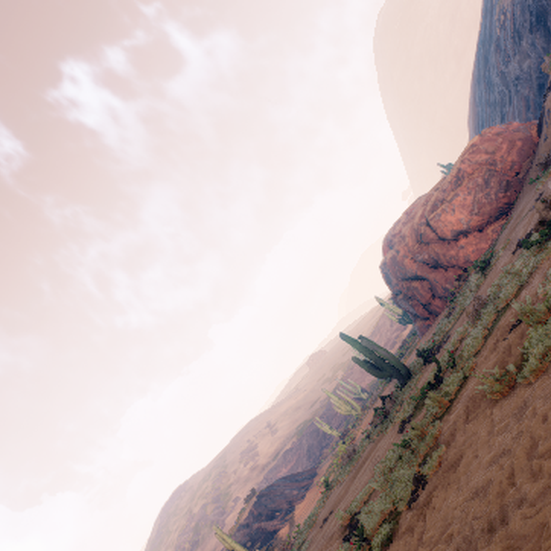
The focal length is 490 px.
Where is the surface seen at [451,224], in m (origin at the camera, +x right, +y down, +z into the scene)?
(8.33, -2.29, 23.44)

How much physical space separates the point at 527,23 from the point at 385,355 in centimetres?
3359

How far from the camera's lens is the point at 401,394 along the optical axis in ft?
53.9

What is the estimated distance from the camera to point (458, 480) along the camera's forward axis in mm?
5272

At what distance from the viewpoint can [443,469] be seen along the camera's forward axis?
6037mm

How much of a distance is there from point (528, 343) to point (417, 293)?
2065cm

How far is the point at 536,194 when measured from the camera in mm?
16792

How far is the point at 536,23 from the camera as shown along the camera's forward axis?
36675 mm

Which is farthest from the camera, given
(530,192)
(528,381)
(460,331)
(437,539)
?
(530,192)

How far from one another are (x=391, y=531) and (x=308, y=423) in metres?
60.4

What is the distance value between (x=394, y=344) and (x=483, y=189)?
46241 millimetres

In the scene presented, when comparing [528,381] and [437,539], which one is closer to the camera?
[437,539]

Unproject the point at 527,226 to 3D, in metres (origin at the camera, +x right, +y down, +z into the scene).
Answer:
(6.90, -1.28, 13.57)

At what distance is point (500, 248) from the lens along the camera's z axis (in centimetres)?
1674

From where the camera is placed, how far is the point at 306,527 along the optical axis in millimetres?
18198

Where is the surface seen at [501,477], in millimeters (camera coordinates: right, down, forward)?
(1997, 1792, 4185)

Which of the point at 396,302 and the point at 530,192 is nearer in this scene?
the point at 530,192

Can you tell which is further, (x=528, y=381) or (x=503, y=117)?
(x=503, y=117)

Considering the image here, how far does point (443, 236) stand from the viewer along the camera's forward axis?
23.9 m

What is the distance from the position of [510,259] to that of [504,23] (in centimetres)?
4085

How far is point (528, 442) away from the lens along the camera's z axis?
4.17m

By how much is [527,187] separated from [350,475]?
13.5 m

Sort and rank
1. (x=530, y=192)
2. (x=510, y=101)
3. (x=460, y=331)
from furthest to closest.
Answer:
(x=510, y=101), (x=530, y=192), (x=460, y=331)
